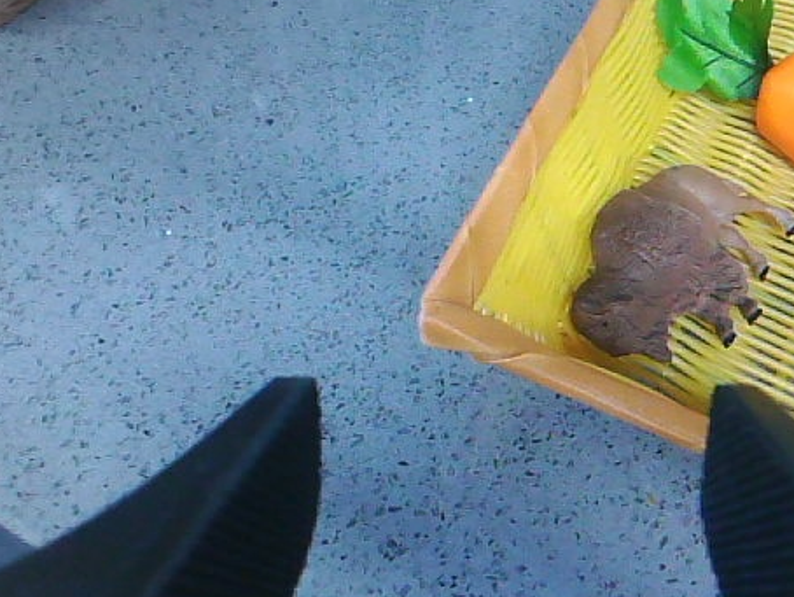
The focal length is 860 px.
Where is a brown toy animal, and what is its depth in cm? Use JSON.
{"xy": [667, 235], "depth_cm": 28.5}
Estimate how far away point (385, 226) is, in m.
0.33
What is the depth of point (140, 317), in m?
0.31
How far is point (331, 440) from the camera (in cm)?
28.7
